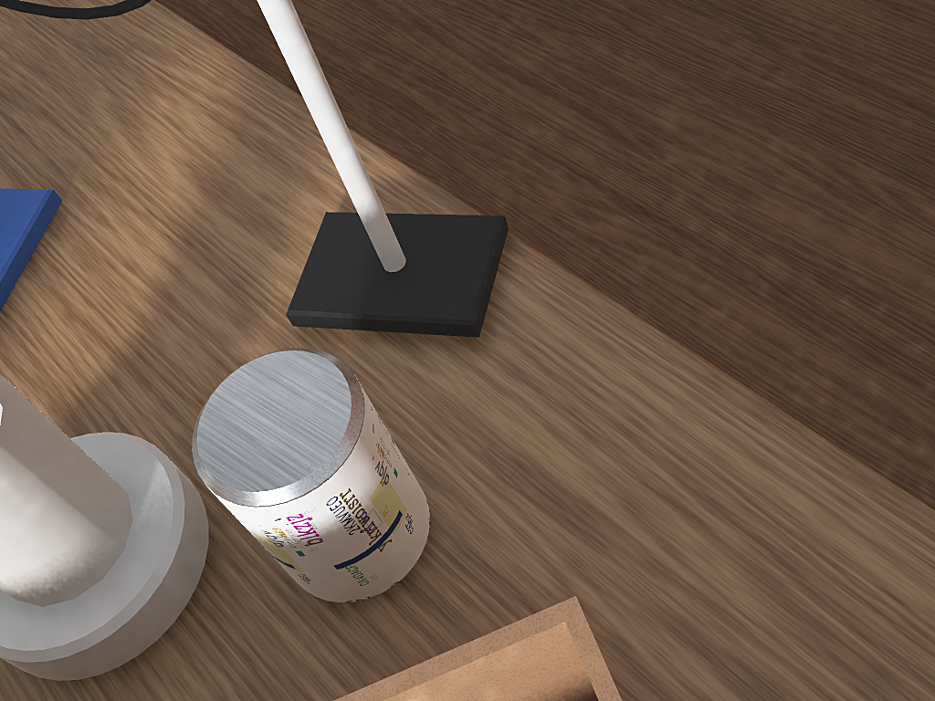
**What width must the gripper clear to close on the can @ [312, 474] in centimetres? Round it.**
around 7 centimeters

